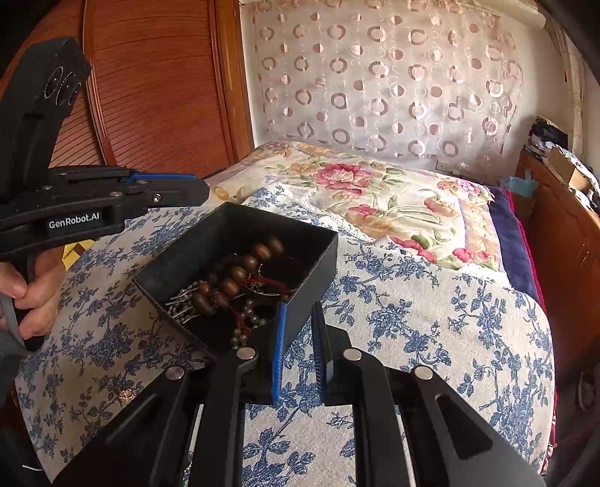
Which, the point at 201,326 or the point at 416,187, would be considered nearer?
the point at 201,326

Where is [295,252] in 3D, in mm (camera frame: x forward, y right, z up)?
(212, -3, 0)

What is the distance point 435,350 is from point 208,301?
19.8 cm

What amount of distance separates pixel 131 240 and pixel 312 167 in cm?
98.5

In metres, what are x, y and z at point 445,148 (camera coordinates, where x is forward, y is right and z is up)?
(1.443, 1.183, 0.845)

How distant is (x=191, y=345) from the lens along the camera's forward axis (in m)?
0.17

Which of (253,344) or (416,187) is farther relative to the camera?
(416,187)

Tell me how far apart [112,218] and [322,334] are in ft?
0.34

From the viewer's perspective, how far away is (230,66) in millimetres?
1468

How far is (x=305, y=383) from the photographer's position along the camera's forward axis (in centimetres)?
14.9

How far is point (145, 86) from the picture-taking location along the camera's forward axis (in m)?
0.60

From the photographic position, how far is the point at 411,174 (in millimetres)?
1016

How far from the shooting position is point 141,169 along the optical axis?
2.486 feet

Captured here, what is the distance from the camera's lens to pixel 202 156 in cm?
105.6

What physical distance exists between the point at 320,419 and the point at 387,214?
0.75 m

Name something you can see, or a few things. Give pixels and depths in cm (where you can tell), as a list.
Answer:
- box (240, 240): 24.2 cm
- red cord (278, 285)
- blue-flowered cloth (431, 318): 17.6 cm

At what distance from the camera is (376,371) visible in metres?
0.07

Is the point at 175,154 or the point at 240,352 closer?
the point at 240,352
